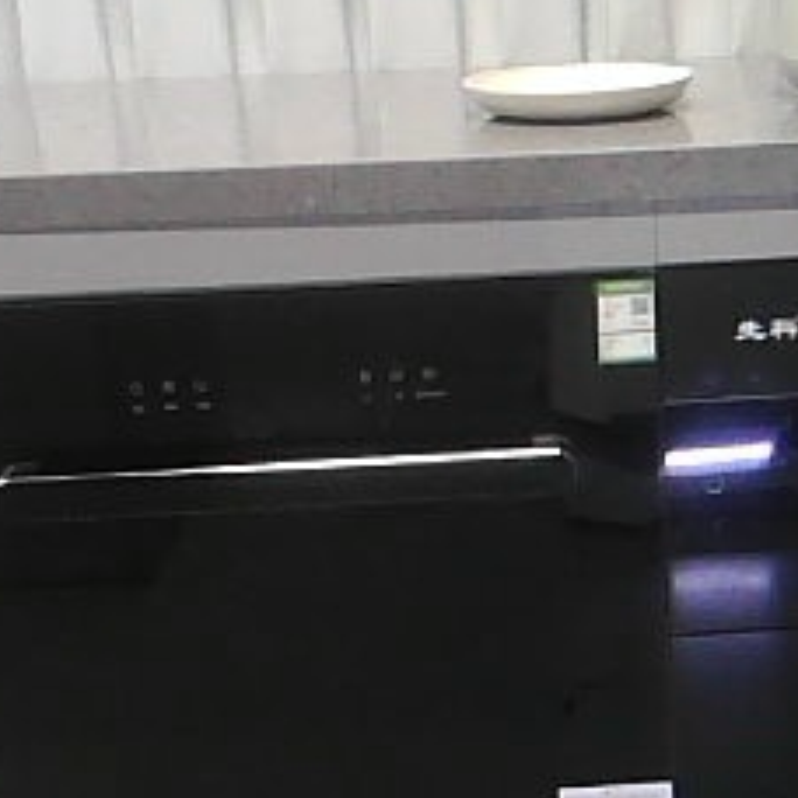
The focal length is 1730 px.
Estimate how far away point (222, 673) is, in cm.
141.2
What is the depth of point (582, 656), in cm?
143.6
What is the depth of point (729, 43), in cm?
186.1
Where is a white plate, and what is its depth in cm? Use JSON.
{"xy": [593, 85], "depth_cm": 143.0}
